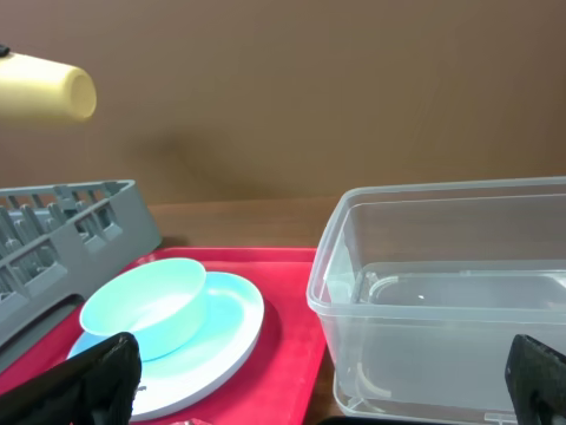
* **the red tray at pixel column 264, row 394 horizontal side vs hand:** Left
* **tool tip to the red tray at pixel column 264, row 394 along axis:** 14.2cm
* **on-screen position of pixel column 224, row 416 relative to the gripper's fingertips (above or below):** Below
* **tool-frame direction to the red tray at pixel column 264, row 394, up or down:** Down
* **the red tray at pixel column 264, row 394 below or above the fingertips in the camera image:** Below
